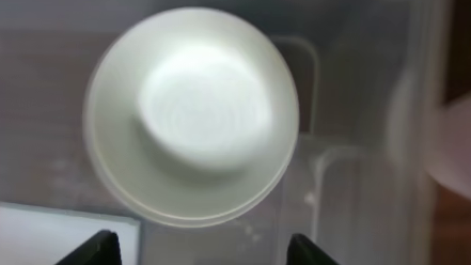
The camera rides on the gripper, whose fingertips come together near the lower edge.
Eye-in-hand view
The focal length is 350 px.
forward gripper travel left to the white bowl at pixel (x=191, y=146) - 119 millimeters
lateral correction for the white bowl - 5 millimeters left
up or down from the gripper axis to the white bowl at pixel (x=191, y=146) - down
